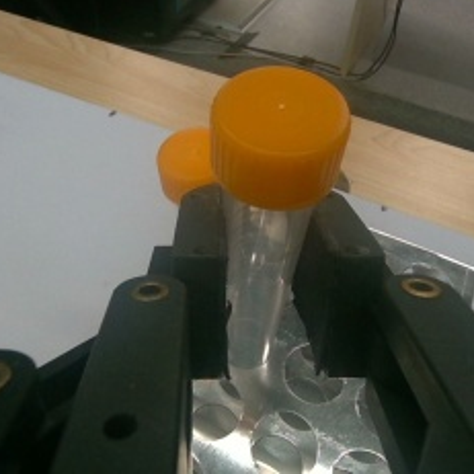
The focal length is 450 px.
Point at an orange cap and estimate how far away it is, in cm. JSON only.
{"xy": [280, 117], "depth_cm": 5.9}
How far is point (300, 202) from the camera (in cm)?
6.3
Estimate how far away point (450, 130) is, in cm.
135.1
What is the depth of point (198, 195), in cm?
9.9
